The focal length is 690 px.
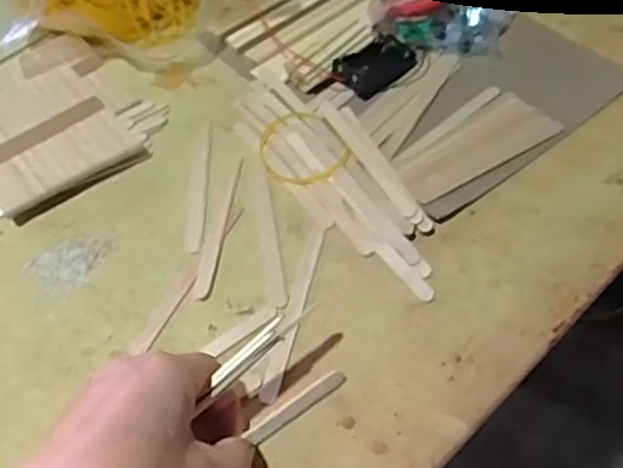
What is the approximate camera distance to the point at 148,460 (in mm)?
273

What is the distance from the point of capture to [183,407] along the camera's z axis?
300 mm

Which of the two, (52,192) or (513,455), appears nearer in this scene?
(52,192)

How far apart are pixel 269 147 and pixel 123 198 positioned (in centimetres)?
10.8

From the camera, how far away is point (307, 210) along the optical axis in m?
0.454

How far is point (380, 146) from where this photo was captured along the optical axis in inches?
18.99

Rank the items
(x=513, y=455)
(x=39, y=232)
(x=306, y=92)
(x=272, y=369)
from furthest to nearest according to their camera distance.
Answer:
(x=513, y=455) → (x=306, y=92) → (x=39, y=232) → (x=272, y=369)

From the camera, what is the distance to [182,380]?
0.304 m

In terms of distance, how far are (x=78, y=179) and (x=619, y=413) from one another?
1.000 meters

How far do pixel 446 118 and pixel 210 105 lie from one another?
0.177 meters

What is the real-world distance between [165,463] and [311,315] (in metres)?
0.147

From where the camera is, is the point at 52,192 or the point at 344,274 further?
the point at 52,192

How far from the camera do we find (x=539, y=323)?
0.390 metres

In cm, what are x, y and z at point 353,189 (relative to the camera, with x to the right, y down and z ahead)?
(2.7, -2.9, 45.5)

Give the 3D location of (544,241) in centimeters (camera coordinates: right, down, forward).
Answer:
(14.0, 0.5, 42.4)

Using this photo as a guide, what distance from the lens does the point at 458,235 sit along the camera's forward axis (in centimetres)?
43.4

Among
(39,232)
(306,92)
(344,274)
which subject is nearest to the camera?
(344,274)

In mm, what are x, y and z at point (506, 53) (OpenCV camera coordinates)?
(149, -138, 537)

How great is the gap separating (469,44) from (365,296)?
0.245 metres

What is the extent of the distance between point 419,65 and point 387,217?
0.157 metres

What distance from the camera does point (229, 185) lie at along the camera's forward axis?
0.475 m

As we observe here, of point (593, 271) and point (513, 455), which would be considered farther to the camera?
point (513, 455)

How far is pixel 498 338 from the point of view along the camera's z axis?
385mm
